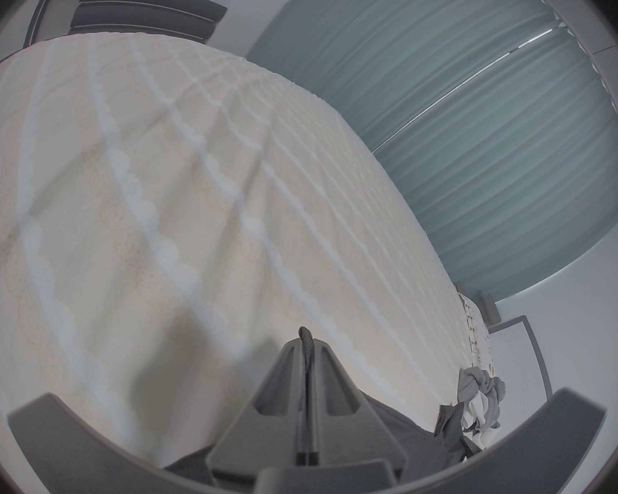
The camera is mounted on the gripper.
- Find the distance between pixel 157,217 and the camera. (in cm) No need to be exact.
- Approximately 10 centimetres.
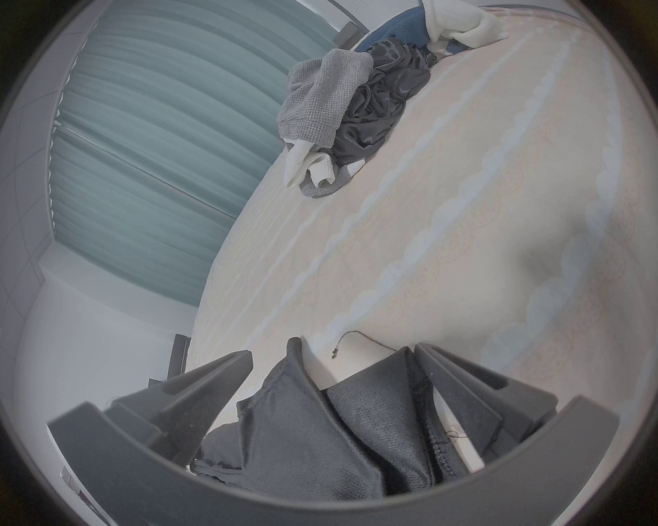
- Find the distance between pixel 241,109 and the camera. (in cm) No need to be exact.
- Approximately 92 centimetres.
